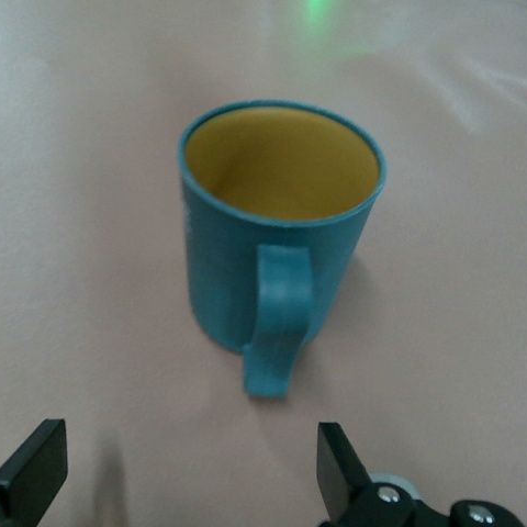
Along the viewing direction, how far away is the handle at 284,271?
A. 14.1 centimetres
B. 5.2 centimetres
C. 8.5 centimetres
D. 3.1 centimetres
A.
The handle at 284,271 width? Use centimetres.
1.8 centimetres
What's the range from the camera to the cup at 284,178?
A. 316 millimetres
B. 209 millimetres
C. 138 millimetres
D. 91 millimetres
B.
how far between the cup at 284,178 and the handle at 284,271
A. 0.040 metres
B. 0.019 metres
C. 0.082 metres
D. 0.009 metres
C.
